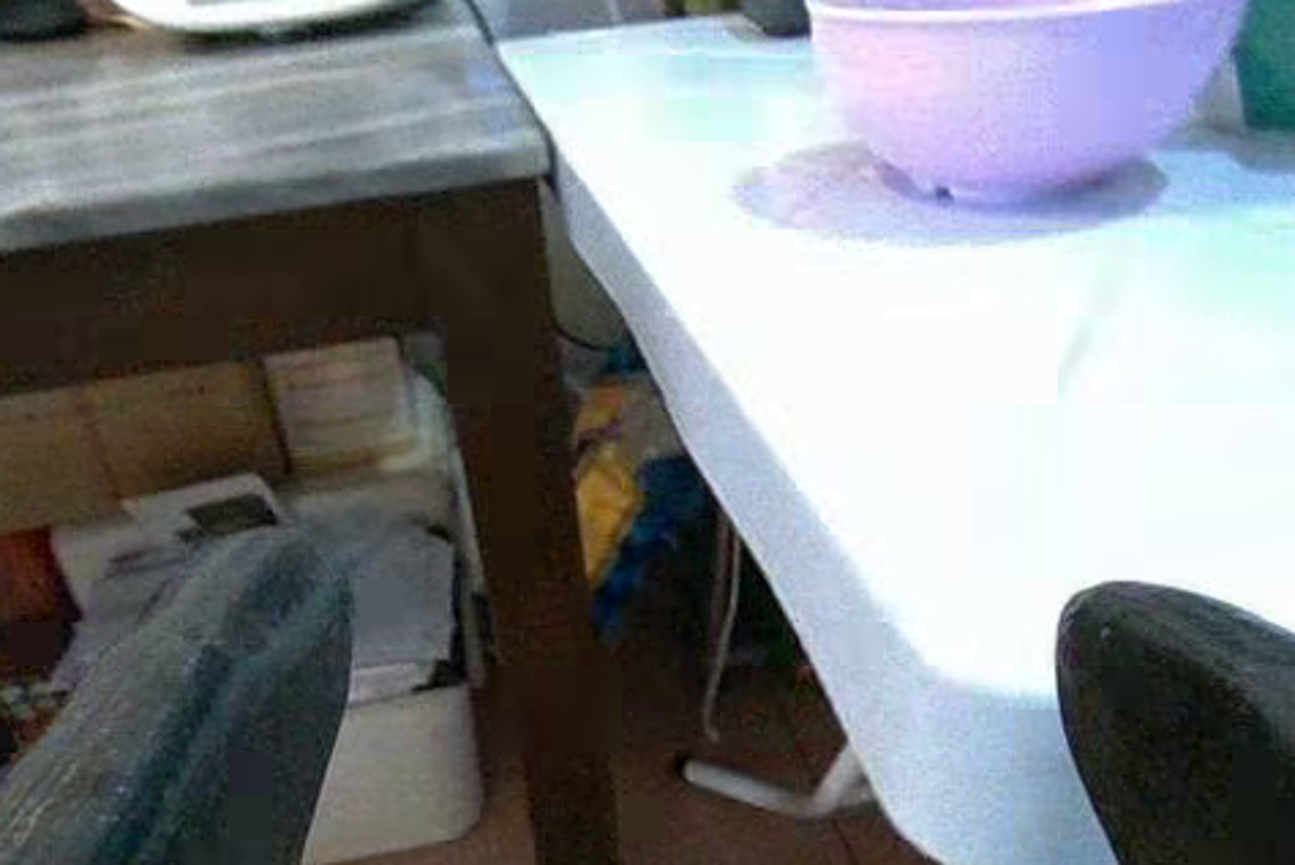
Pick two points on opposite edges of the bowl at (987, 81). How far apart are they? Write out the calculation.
True size ~ 12.1 cm
Endpoints: (831, 95), (1222, 61)
Size in pixels = sqrt((1222 - 831)**2 + (95 - 61)**2) = 392 px
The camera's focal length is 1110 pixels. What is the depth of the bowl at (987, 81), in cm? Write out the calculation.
Depth = focal length * true size / size in pixels = 1110 * 12.1 / 392 = 34.3 cm
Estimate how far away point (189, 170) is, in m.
0.506
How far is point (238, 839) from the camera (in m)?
0.073
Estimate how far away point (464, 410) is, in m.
0.605
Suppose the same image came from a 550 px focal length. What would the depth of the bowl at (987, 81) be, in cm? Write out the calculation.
Depth = focal length * true size / size in pixels = 550 * 12.1 / 392 = 17.0 cm
